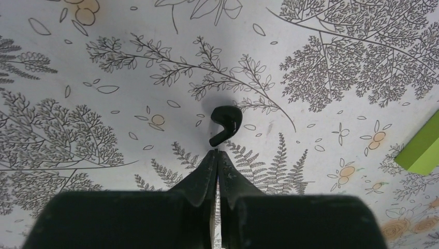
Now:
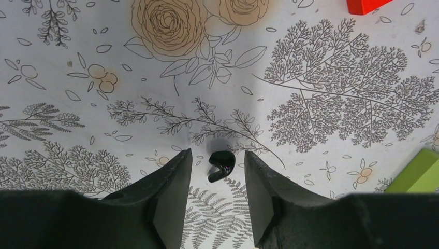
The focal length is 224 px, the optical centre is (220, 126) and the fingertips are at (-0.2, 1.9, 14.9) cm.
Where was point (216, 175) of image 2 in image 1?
[219, 137]
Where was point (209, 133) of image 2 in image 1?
[213, 84]
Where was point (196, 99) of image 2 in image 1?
[199, 39]
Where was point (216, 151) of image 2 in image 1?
[220, 107]
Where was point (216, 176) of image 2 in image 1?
[219, 138]
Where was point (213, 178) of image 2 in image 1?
[215, 141]
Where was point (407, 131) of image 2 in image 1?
[426, 88]
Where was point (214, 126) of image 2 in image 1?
[218, 75]
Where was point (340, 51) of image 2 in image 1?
out of view
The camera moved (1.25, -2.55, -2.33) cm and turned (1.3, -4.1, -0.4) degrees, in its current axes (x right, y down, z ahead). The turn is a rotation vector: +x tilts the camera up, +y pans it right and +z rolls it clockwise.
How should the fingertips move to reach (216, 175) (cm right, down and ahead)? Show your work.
Match in image 1: (219, 137)
Lens distortion: small
Corrected for the turn = (219, 137) rotated by (-1.3, 4.1, 0.4) degrees = (235, 142)
Parallax in y = 142 - 175 = -33 px
Pixels from centre = 142 - 126 = 16 px
Depth = (focal length × move down - pixels from centre × move ahead) / parallax = (224 × (-2.55) - 16 × (-2.33)) / (-33) = (-571.2 - (-37.28)) / (-33) = -533.92 / (-33) = 16.2 cm
Right of the camera = (x - centre x) × depth / focal length = (216 - 220) × 16.2 / 224 = -0.3 cm
Down from the camera = (y - centre y) × depth / focal length = (175 - 126) × 16.2 / 224 = 3.5 cm
Offset = (right, down, depth) - fingertips = (-0.3, 3.5, 16.2) - (-0.2, 1.9, 14.9) = (-0.1, 1.6, 1.3) cm
Is that point where the fingertips would close? no
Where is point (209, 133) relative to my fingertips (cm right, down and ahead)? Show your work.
Match in image 1: (213, 84)
Lens distortion: small
Corrected for the turn = (213, 84) rotated by (-1.3, 4.1, 0.4) degrees = (229, 89)
Parallax in y = 89 - 133 = -44 px
Pixels from centre = 89 - 126 = -37 px
Depth = (focal length × move down - pixels from centre × move ahead) / parallax = (224 × (-2.55) - (-37) × (-2.33)) / (-44) = (-571.2 - 86.21) / (-44) = -657.41 / (-44) = 14.9 cm
Right of the camera = (x - centre x) × depth / focal length = (209 - 220) × 14.9 / 224 = -0.7 cm
Down from the camera = (y - centre y) × depth / focal length = (133 - 126) × 14.9 / 224 = 0.5 cm
Offset = (right, down, depth) - fingertips = (-0.7, 0.5, 14.9) - (-0.2, 1.9, 14.9) = (-0.5, -1.4, 0.0) cm
Is that point where the fingertips would close? maybe
